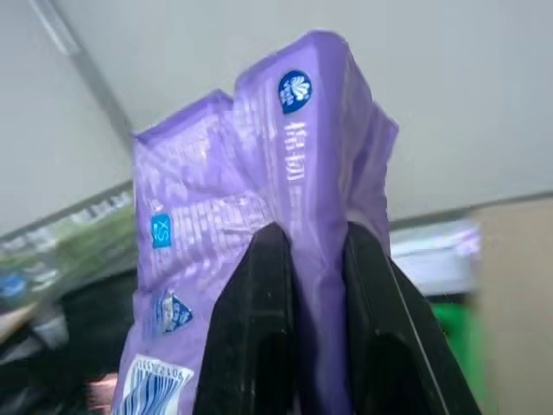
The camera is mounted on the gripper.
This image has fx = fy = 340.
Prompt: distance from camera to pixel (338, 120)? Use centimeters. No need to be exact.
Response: 9 cm.

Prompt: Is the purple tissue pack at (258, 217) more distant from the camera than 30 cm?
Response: No.

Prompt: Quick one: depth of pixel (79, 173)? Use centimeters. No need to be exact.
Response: 88 cm.

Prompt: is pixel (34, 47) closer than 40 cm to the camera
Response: No.

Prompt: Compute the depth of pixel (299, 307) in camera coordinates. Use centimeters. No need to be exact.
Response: 7 cm.

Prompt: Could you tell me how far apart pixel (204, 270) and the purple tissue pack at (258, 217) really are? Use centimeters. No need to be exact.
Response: 3 cm.

